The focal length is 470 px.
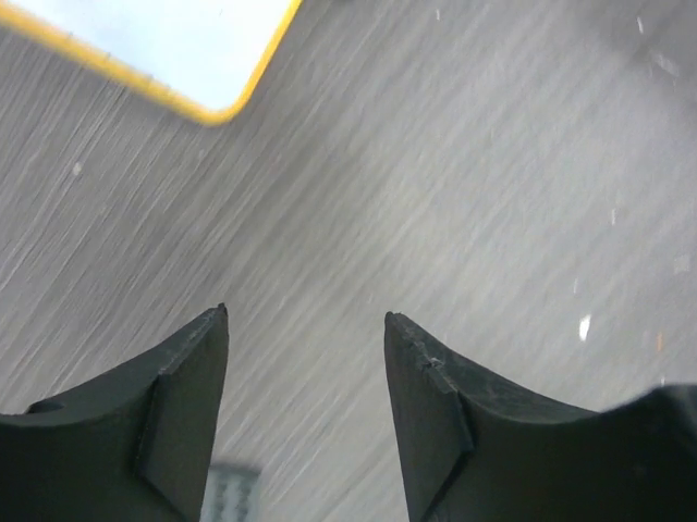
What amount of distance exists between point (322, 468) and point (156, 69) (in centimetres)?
25.7

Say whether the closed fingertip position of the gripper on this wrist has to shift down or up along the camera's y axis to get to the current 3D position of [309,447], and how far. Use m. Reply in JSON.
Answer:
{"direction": "down", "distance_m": 0.104}

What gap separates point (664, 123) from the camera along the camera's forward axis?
10.79 inches

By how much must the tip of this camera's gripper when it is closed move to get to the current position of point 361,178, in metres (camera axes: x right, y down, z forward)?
(0.021, -0.066, 0.126)

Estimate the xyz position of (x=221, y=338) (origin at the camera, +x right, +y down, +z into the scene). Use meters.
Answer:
(-0.038, 0.023, 0.137)

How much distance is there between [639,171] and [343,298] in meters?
0.18

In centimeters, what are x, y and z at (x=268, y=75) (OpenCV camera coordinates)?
(-4.5, -10.5, 26.2)

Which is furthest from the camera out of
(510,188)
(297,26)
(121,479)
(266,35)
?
(510,188)

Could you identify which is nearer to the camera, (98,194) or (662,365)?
(98,194)

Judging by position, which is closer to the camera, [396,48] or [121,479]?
[121,479]

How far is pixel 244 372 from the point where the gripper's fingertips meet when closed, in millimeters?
164

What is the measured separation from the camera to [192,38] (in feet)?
0.70

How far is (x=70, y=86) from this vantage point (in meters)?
0.26

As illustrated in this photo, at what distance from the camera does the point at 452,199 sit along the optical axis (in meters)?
0.28

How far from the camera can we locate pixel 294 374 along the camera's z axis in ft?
0.97

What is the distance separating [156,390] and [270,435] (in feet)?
0.79

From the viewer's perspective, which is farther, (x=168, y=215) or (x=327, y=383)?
(x=327, y=383)

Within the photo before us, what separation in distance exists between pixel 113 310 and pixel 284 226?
12.2cm

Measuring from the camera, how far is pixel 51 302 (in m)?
0.28

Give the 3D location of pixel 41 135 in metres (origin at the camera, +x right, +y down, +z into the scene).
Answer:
(-0.182, -0.075, 0.264)

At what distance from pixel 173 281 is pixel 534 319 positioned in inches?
8.72

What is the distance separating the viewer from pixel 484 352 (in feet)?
0.97

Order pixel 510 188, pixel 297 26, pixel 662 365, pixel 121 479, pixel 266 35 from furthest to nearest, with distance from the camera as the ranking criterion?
pixel 662 365 → pixel 510 188 → pixel 297 26 → pixel 266 35 → pixel 121 479

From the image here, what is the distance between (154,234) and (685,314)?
12.74 inches

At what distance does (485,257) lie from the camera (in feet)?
0.94

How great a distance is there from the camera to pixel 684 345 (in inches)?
11.78

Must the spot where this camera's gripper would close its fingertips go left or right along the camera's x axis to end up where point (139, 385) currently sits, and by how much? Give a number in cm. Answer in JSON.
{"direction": "left", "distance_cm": 2.4}
